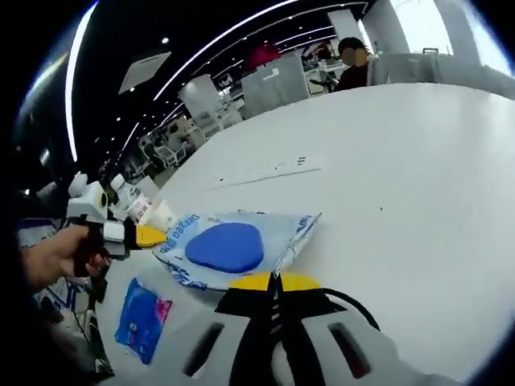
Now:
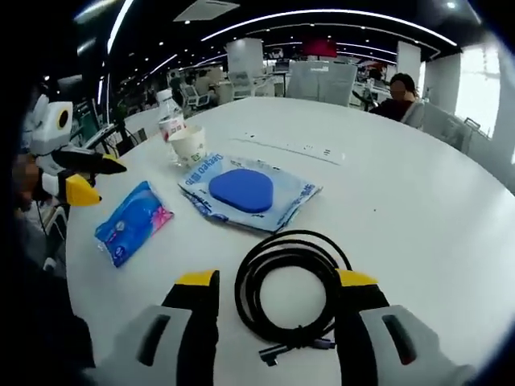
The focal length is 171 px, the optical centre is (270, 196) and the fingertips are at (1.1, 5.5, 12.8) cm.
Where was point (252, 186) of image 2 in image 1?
[235, 241]
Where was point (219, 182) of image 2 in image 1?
[196, 245]
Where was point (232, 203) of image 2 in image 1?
[214, 266]
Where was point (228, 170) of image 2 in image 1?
[206, 229]
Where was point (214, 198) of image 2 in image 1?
[192, 263]
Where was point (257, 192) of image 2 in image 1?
[242, 247]
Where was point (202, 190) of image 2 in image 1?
[178, 257]
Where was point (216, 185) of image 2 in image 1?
[192, 249]
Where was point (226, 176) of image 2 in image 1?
[203, 236]
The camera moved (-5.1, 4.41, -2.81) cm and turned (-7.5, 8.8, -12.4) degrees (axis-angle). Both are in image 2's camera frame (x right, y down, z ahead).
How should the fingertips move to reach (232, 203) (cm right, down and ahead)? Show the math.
In image 1: (214, 266)
Lens distortion: too large to triangulate
Depth by eye ≈ 24.2 cm
Right of the camera ≈ -5.6 cm
Down from the camera ≈ 1.0 cm
Offset = (right, down, depth) − fingertips = (-5.6, 1.0, 24.2) − (1.1, 5.5, 12.8) = (-6.7, -4.5, 11.4) cm
Is that point where the fingertips would close? no
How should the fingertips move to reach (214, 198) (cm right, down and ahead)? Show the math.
In image 1: (192, 263)
Lens distortion: too large to triangulate
Depth by eye ≈ 25.4 cm
Right of the camera ≈ -8.7 cm
Down from the camera ≈ 0.3 cm
Offset = (right, down, depth) − fingertips = (-8.7, 0.3, 25.4) − (1.1, 5.5, 12.8) = (-9.8, -5.2, 12.6) cm
Is that point where the fingertips would close? no
